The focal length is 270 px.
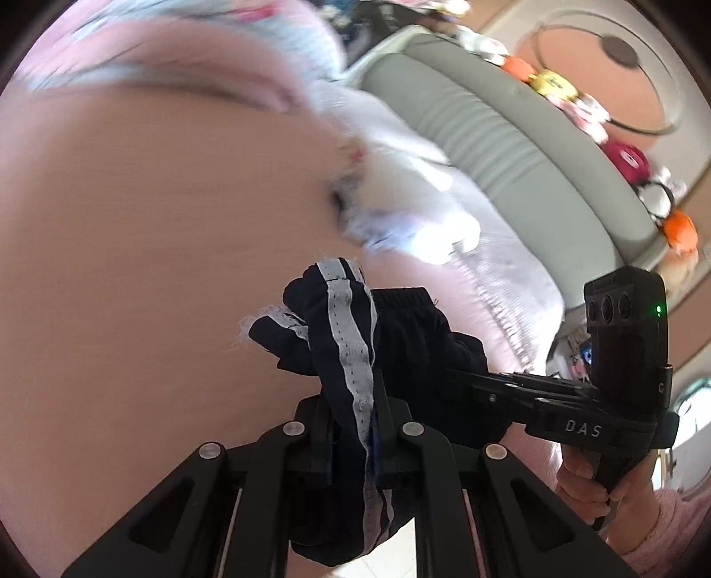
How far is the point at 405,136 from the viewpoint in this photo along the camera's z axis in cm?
74.3

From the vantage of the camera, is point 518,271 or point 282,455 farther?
point 518,271

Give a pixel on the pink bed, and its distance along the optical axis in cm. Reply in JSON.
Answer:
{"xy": [132, 266], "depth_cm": 18.1}

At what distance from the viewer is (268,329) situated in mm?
103

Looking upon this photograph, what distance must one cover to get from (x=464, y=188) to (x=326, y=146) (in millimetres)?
454

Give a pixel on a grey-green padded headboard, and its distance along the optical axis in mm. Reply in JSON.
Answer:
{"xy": [511, 146], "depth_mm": 708}

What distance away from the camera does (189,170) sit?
27.3 centimetres

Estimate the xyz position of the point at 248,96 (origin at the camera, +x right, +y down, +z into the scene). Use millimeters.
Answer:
(-239, -482, 478)

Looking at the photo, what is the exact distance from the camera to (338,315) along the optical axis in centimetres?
10.2

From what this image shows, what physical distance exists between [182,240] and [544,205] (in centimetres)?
93.0

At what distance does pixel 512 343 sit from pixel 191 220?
539 mm

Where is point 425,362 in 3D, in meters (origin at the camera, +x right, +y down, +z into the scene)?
(0.049, 0.039, 0.172)

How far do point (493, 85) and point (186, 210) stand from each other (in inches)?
43.81

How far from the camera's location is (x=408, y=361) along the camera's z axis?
0.549ft

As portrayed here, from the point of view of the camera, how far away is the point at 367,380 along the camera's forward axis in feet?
0.295

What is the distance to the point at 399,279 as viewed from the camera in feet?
1.237

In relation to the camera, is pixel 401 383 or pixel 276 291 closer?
pixel 401 383

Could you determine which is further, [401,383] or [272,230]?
[272,230]

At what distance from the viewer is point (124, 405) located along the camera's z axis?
0.130 m
